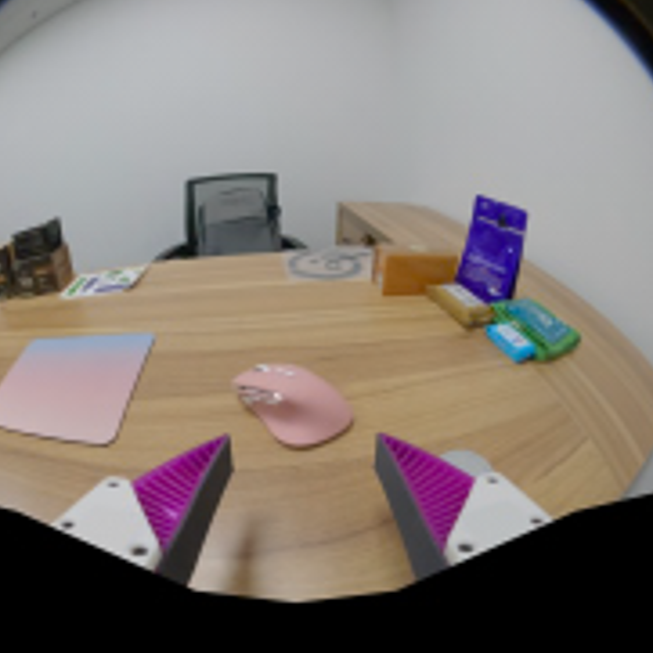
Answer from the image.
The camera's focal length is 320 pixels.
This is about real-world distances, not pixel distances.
The distance of pixel (470, 503) from pixel (272, 113) is about 1.869 m.
From the viewpoint of this photo, pixel (142, 167) is 1.410 m away.
The camera sees pixel (337, 575) at a depth of 0.169 m.
In the real scene, pixel (337, 575) and pixel (557, 355) are separated by 0.443 m, point to point.
Of pixel (55, 254) and pixel (470, 503), the one sitting further away is pixel (55, 254).
Of the two, pixel (557, 355) and pixel (301, 532), the farther is pixel (557, 355).
The camera sees pixel (272, 113) at a depth of 1.445 m.
